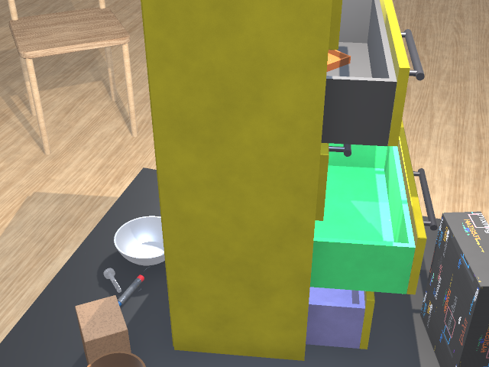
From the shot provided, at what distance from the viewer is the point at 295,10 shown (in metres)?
0.675

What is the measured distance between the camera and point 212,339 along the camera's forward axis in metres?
0.975

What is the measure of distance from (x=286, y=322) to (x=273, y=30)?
44.8 cm

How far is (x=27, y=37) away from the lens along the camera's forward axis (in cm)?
255.0

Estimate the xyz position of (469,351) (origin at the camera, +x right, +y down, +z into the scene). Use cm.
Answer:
(31.1, 23.2, 87.8)

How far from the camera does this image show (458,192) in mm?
2455

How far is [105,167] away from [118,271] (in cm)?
151.3

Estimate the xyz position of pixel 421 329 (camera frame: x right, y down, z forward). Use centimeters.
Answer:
(28.8, 23.7, 103.4)

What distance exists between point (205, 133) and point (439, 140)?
2210 millimetres

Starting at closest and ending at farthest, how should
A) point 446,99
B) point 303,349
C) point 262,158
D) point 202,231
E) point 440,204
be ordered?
point 262,158 < point 202,231 < point 303,349 < point 440,204 < point 446,99

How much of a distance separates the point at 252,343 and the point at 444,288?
29.9cm

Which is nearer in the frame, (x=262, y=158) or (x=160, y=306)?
(x=262, y=158)

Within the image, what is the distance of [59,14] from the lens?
2781 millimetres

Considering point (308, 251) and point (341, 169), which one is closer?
point (308, 251)

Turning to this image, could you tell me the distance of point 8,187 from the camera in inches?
97.74

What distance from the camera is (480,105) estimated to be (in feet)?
10.024

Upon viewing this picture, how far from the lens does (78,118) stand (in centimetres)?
294.9
